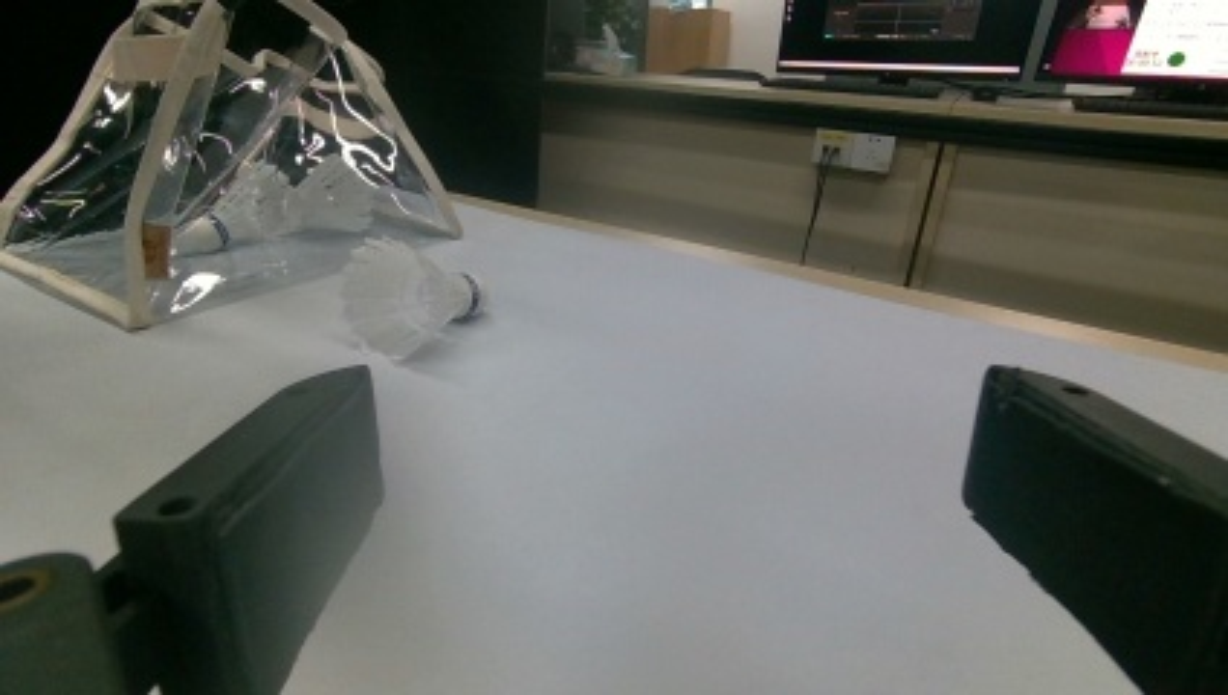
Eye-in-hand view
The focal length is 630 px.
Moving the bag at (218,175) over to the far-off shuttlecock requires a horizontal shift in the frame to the right.
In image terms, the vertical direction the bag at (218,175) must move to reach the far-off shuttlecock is down.
